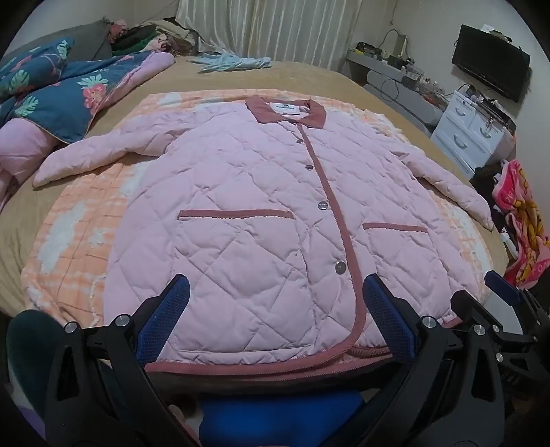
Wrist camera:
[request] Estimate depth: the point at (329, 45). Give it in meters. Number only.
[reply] 2.050
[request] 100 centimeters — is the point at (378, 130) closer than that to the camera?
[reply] yes
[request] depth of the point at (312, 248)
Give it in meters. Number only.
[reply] 0.244
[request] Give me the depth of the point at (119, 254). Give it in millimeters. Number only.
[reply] 197
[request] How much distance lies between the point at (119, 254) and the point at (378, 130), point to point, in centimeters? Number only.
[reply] 74.1
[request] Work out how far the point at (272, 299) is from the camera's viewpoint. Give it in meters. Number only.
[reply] 0.202
